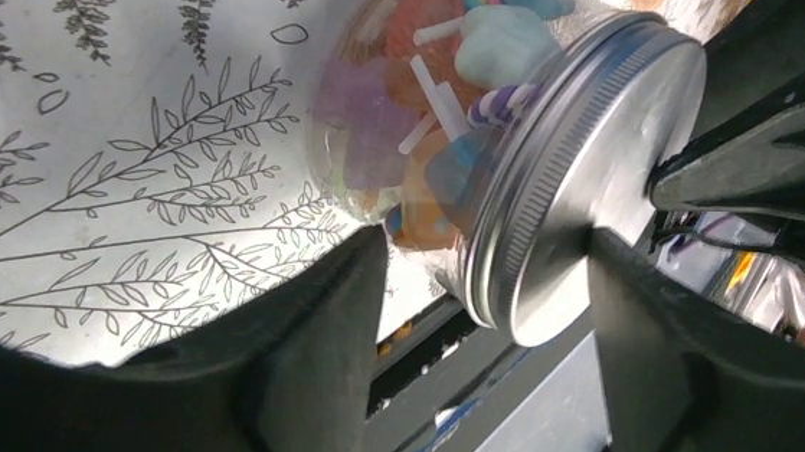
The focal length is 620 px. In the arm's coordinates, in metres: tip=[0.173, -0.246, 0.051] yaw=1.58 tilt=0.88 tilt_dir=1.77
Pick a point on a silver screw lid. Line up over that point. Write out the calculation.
Silver screw lid: at (604, 183)
Where the gripper would land: (363, 159)
Offset right in the image ~ 0.012 m
Offset up in the image ~ 0.023 m, after correcting for the viewing angle (in raw pixels, the point is below the landing spot)
Image right, in the arm's axes = (cos(yaw), sin(yaw)) = (cos(1.58), sin(1.58)) = (-0.009, 1.000)
Image up, in the arm's axes = (-sin(yaw), cos(yaw)) = (-1.000, -0.009)
Move = offset right * image right + offset up * image up = 0.012 * (-0.009, 1.000) + 0.023 * (-1.000, -0.009) = (-0.023, 0.012) m
Goal = tip + move = (0.173, -0.246) + (-0.023, 0.012) = (0.150, -0.234) m
Length of the move = sqrt((-0.023)**2 + 0.012**2) = 0.026 m
Lined up to begin with (within 0.02 m)? 0.026 >= 0.02, so no
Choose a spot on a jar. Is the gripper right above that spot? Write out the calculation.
Jar: at (408, 117)
Where the gripper would land: (363, 159)
Offset right in the image ~ -0.008 m, after correcting for the viewing angle (in raw pixels, the point is right of the landing spot)
Offset up in the image ~ 0.033 m
Image right, in the arm's axes = (cos(yaw), sin(yaw)) = (cos(1.58), sin(1.58)) = (-0.009, 1.000)
Image up, in the arm's axes = (-sin(yaw), cos(yaw)) = (-1.000, -0.009)
Move = offset right * image right + offset up * image up = -0.008 * (-0.009, 1.000) + 0.033 * (-1.000, -0.009) = (-0.033, -0.008) m
Goal = tip + move = (0.173, -0.246) + (-0.033, -0.008) = (0.140, -0.254) m
Length of the move = sqrt((-0.033)**2 + (-0.008)**2) = 0.034 m
Lined up (within 0.02 m)? 0.034 >= 0.02, so no
